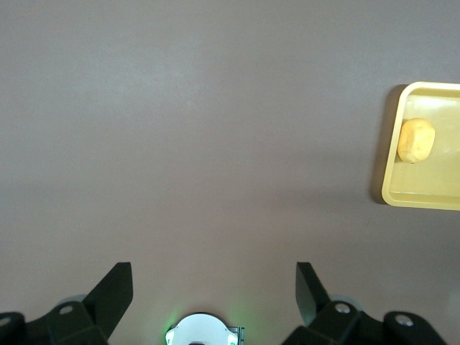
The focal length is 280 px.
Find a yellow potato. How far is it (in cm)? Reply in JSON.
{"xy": [417, 131], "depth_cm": 56.0}
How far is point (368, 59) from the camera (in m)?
0.570
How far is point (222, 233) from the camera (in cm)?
66.6
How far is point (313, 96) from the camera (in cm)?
59.1
